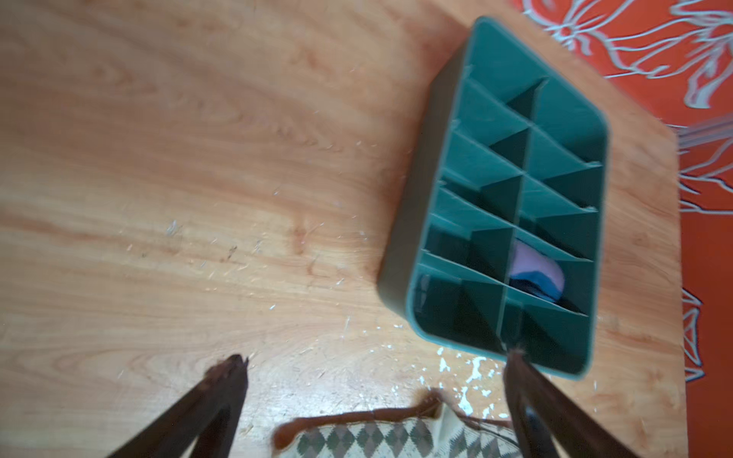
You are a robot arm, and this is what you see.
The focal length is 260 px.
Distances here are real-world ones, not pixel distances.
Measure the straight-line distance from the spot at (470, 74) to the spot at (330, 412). 39.2 centimeters or so.
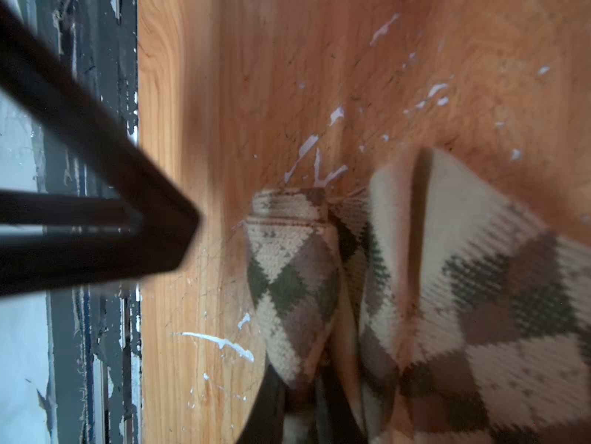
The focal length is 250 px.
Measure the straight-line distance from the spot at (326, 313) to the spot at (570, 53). 9.9 centimeters or so.
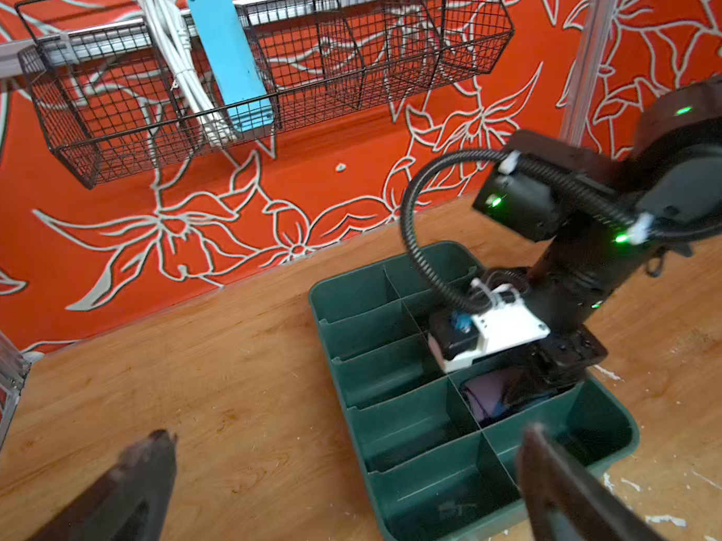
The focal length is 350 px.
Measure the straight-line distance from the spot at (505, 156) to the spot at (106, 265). 60.2 centimeters or so.
